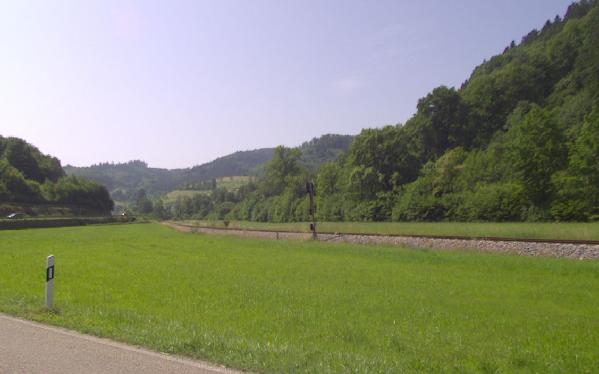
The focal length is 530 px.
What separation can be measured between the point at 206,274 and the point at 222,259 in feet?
28.2

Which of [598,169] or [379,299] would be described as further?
[598,169]

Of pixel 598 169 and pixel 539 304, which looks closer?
pixel 539 304

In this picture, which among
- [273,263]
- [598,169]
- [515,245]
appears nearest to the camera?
[273,263]

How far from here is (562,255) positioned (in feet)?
81.6

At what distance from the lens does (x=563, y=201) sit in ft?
207

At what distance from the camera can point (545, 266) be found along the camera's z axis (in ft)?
64.1

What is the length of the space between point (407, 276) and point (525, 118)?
57922 mm

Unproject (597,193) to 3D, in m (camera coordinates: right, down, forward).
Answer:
(39.99, 0.97, 75.21)

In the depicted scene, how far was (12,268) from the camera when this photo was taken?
2439cm

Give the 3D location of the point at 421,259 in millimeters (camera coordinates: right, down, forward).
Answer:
(5351, 3149, 23929)

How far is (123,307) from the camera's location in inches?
489

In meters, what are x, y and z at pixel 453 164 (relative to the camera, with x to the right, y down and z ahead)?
(22.42, -3.11, 80.45)

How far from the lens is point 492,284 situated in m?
14.8

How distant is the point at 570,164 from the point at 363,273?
5151 centimetres

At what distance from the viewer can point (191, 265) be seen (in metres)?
22.2

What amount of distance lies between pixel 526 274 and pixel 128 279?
43.1 feet

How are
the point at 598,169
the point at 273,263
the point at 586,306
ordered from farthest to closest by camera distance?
1. the point at 598,169
2. the point at 273,263
3. the point at 586,306

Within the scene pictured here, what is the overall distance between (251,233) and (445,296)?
47.6 m

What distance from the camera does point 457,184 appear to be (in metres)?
82.1

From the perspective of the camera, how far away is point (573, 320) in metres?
10.00

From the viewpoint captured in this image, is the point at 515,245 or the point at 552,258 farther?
the point at 515,245

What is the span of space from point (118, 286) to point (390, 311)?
9660mm
